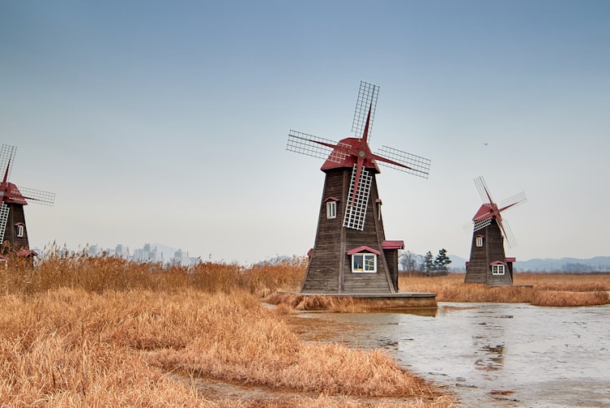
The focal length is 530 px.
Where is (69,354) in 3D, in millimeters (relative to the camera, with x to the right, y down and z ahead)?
(-2693, 1730, 6083)

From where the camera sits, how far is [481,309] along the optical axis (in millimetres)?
21011

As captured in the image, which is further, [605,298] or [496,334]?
[605,298]

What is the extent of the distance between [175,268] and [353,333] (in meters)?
6.80

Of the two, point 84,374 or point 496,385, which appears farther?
point 496,385

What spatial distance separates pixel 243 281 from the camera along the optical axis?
24053 mm

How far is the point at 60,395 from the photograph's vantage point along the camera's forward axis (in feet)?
15.1

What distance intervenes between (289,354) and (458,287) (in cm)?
2245

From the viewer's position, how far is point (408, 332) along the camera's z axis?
1285 centimetres

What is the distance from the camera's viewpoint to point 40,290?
38.0ft

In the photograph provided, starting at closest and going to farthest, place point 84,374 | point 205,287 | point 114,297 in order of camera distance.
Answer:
point 84,374 → point 114,297 → point 205,287

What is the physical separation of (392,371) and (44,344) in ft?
13.9

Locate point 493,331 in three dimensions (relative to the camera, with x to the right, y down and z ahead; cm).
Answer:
(495, 333, 1345)

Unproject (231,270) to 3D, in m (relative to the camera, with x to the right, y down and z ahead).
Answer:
(-2.93, 2.67, 21.05)

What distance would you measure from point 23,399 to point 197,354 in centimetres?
318

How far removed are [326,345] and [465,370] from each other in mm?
2252

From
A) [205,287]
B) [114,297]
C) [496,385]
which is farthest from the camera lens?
[205,287]

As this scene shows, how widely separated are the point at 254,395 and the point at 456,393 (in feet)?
8.37

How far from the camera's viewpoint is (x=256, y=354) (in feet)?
24.4

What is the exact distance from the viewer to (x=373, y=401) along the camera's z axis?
18.9ft

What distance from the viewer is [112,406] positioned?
4.28 m

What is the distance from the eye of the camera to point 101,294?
1223cm

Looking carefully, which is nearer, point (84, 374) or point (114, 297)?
point (84, 374)
